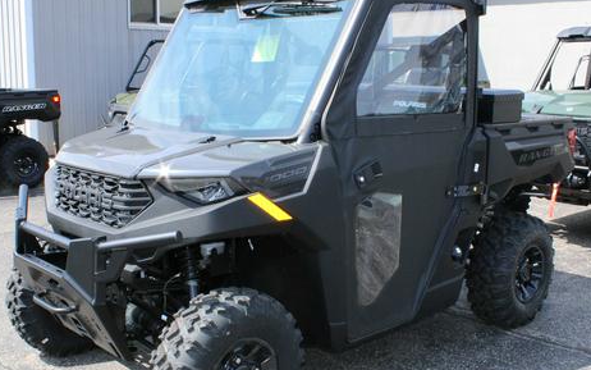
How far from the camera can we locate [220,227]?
2.83 meters

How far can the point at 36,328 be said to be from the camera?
3849 mm

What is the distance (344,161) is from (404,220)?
0.55 m

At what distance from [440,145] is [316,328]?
1.17 m

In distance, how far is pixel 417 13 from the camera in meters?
3.63

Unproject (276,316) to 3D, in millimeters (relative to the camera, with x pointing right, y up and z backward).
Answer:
(-80, -567, -3059)

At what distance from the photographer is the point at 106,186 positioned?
3.13 m

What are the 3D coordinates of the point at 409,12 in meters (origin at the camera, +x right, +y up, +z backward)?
(0.57, 0.86, -3.58)

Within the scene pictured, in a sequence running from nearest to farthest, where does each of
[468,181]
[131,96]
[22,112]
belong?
[468,181] → [22,112] → [131,96]

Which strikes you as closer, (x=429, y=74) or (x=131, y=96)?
(x=429, y=74)

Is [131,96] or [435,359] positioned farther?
[131,96]

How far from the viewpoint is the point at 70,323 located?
3303mm

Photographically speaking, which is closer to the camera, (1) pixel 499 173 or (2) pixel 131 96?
(1) pixel 499 173

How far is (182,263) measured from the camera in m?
3.29

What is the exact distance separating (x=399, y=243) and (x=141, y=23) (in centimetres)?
986

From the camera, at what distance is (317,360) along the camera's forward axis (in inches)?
160

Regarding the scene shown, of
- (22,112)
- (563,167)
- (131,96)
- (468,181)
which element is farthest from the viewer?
(131,96)

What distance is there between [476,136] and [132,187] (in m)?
1.99

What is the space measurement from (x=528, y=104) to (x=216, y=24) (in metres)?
4.28

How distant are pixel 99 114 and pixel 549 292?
28.2 ft

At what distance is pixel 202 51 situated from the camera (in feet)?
12.4

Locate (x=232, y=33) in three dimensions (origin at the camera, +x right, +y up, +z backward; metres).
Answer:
(-0.33, 0.77, -3.68)

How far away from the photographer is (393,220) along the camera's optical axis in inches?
138
